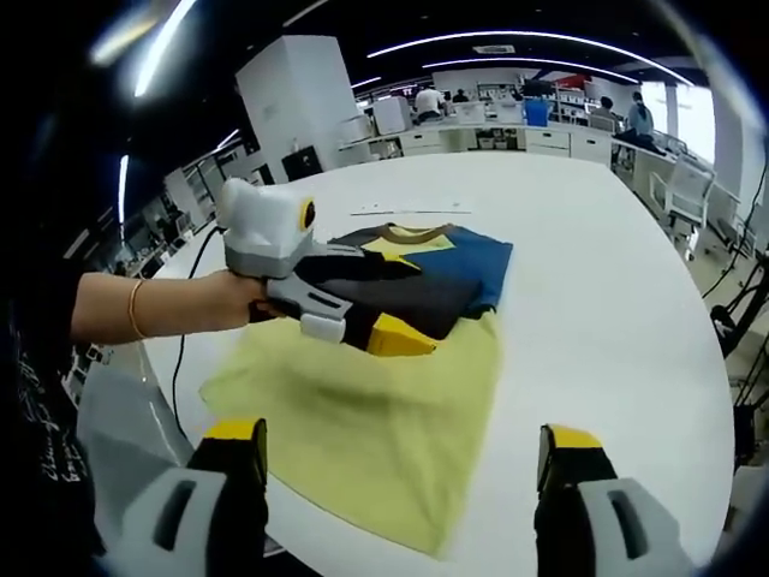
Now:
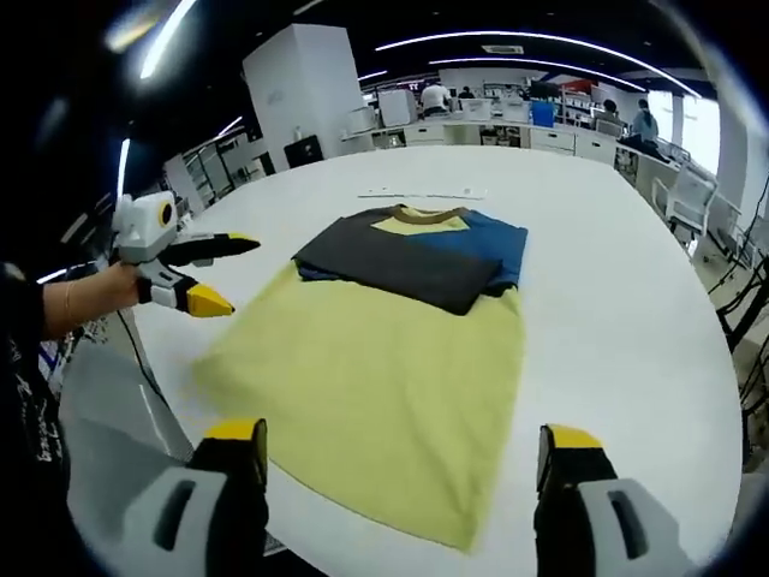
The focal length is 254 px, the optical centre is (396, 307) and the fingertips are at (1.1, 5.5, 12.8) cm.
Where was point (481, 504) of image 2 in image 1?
[450, 515]
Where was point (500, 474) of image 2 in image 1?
[470, 488]
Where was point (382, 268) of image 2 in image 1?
[369, 293]
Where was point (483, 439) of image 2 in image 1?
[456, 455]
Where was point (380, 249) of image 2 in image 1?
[367, 273]
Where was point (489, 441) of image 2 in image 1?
[462, 458]
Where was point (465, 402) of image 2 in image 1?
[440, 421]
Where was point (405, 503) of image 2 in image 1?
[383, 511]
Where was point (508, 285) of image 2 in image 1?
[487, 308]
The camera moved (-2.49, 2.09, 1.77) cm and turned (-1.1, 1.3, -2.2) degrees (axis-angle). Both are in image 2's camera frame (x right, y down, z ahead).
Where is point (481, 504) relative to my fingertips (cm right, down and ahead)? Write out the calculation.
In image 1: (450, 515)
Lens distortion: too large to triangulate
Estimated depth ≈ 12.3 cm
Right of the camera ≈ 5.6 cm
Down from the camera ≈ 13.0 cm
Offset = (right, down, depth) - fingertips = (5.6, 13.0, 12.3) - (1.1, 5.5, 12.8) = (4.5, 7.5, -0.5) cm
Would closing now pinch that exact spot? no
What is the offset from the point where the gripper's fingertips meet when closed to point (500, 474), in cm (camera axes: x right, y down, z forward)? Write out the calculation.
In image 1: (470, 488)
Lens distortion: too large to triangulate
Estimated depth ≈ 13.5 cm
Right of the camera ≈ 7.1 cm
Down from the camera ≈ 11.4 cm
Offset = (right, down, depth) - fingertips = (7.1, 11.4, 13.5) - (1.1, 5.5, 12.8) = (6.0, 5.9, 0.7) cm
Would closing now pinch that exact spot? no
